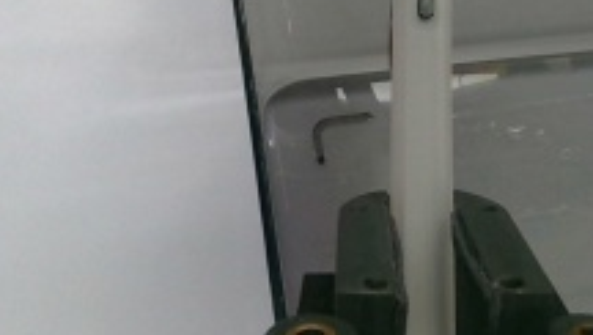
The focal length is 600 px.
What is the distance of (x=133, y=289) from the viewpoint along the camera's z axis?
0.183 meters

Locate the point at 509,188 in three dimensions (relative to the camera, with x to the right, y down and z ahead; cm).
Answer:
(7.4, 0.7, 20.0)

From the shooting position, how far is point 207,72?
22.7cm

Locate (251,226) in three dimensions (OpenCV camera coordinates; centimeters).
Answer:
(-1.4, 1.9, 19.4)

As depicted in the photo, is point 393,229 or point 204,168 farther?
point 204,168

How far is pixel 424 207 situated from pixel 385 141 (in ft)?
0.377

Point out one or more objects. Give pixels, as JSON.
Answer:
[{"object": "phone", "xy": [424, 155]}]

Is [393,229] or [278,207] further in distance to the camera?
[278,207]

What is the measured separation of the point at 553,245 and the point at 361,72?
0.308 ft

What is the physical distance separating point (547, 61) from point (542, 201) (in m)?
0.064

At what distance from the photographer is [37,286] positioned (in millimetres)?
184

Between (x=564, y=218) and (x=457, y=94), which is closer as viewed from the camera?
(x=564, y=218)

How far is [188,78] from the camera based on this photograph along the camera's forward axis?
0.740ft

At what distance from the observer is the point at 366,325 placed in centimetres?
7.7

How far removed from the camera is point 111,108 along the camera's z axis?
219 millimetres

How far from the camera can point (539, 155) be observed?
207 millimetres

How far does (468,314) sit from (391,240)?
0.055ft

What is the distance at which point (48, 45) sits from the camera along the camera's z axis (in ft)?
0.765
